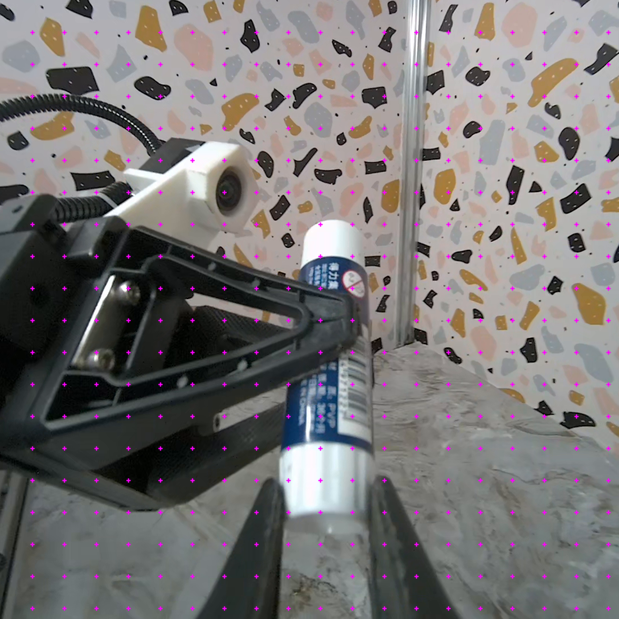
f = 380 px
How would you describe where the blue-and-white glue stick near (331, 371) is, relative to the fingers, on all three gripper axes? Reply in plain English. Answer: The move is 0.2cm to the right, 2.0cm up and 2.0cm forward.
